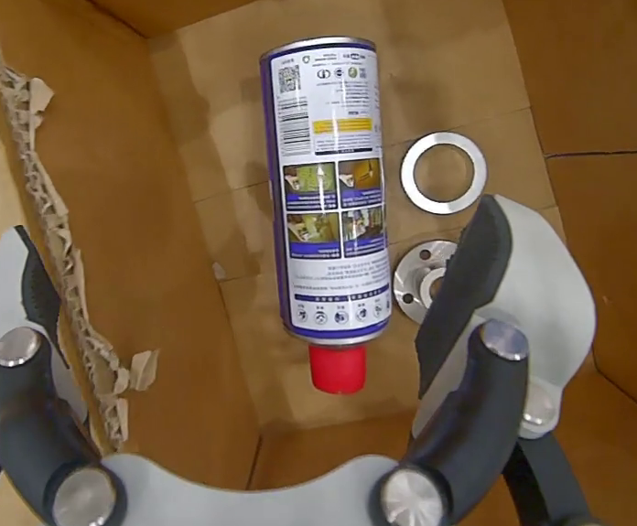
How much farther away does the flanged metal hub at x=422, y=274 sit than the blue-and-white spray can at x=329, y=193? Answer: 6 cm
depth of point x=297, y=0 Answer: 26 cm
Say how far the blue-and-white spray can at x=329, y=193 is from the flanged metal hub at x=422, y=274. Answer: 10 cm
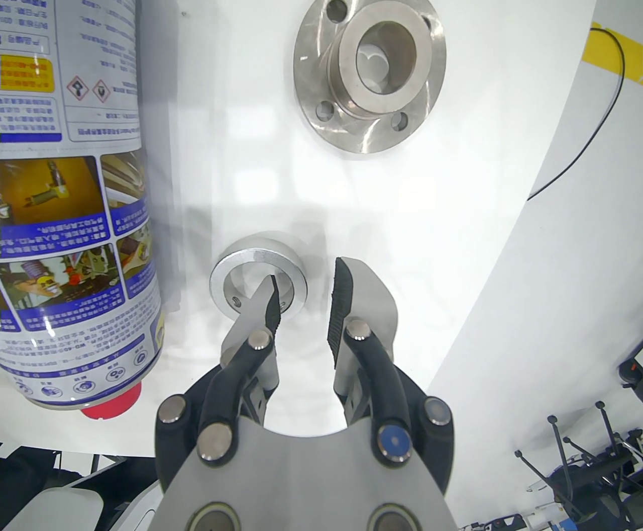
depth of point x=567, y=297 Answer: 94 cm
Say how far point x=120, y=505 is from point x=327, y=480. Answer: 72 cm
